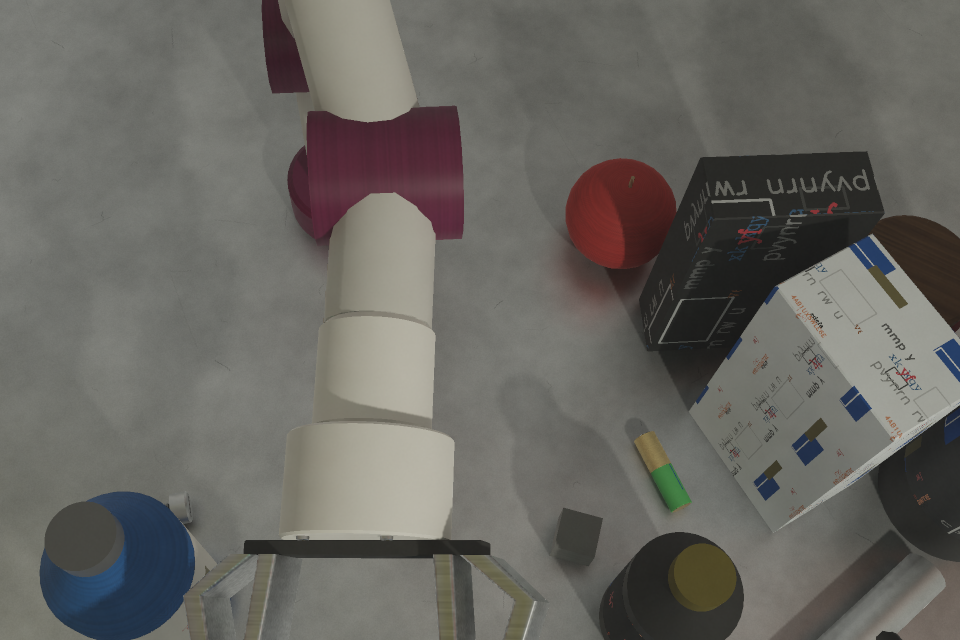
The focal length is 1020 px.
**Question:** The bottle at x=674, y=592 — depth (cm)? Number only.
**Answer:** 48.8

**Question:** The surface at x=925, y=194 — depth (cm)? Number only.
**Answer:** 74.2

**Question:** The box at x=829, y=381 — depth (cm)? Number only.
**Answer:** 49.3

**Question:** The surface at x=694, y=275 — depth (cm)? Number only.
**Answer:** 57.9

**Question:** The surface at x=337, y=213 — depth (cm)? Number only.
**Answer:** 42.4

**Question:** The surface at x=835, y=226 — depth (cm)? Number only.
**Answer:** 53.9

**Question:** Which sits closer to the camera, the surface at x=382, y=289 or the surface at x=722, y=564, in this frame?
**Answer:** surface at x=382, y=289

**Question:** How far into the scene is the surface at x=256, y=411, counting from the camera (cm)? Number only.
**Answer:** 64.5

